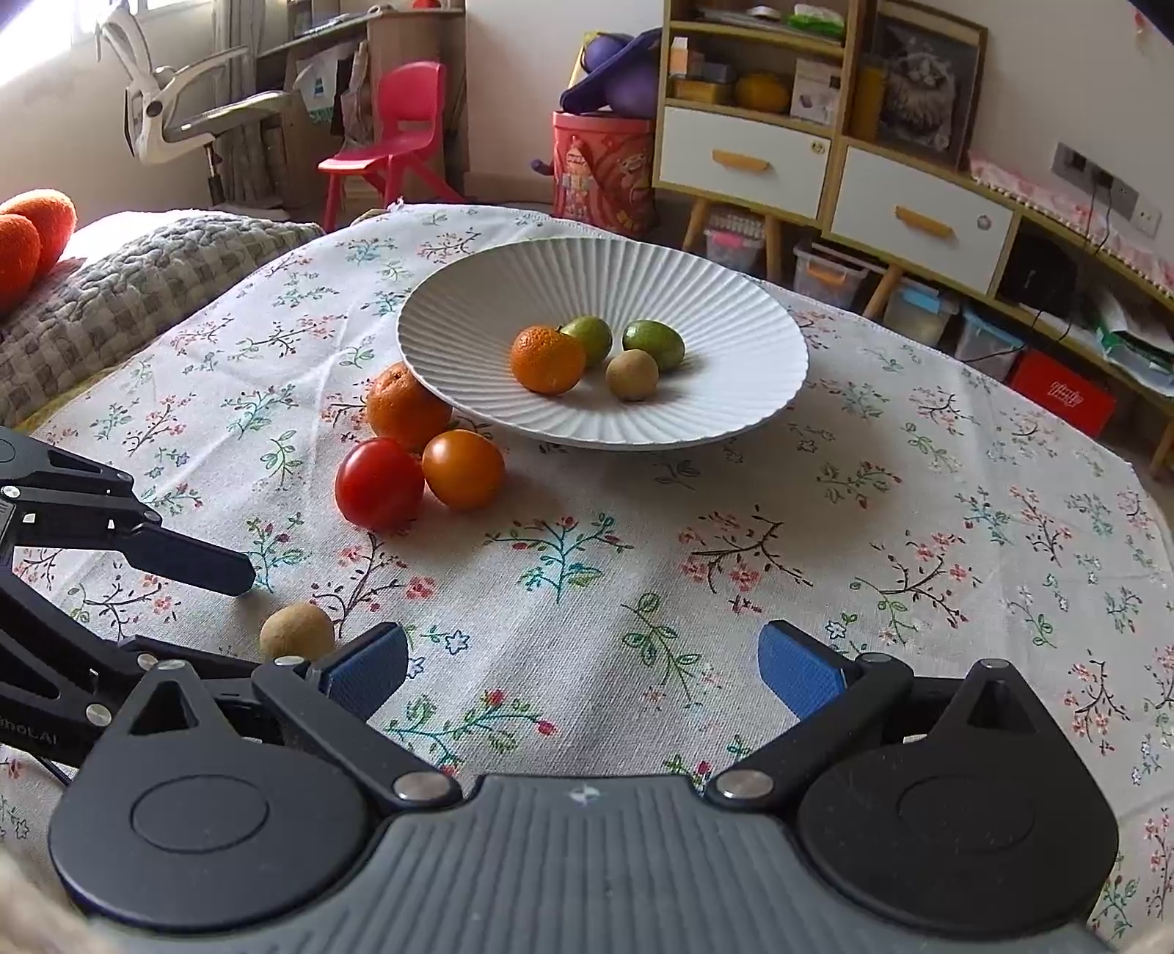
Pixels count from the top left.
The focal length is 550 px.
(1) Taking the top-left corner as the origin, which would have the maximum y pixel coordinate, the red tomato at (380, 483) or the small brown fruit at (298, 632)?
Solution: The small brown fruit
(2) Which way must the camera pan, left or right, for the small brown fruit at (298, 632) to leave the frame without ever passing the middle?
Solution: Right
